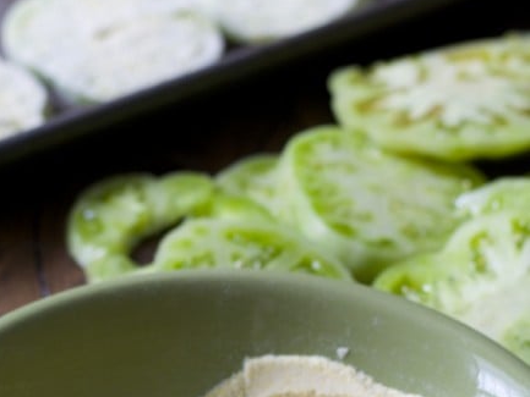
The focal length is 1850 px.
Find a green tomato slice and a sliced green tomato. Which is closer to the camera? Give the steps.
Green tomato slice: pixel (371, 197), depth ~ 64.0 cm
Sliced green tomato: pixel (108, 33), depth ~ 72.8 cm
Depths: 64.0 < 72.8
Closer: green tomato slice
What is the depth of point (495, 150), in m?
0.655
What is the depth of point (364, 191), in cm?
64.1
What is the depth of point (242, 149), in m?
0.695
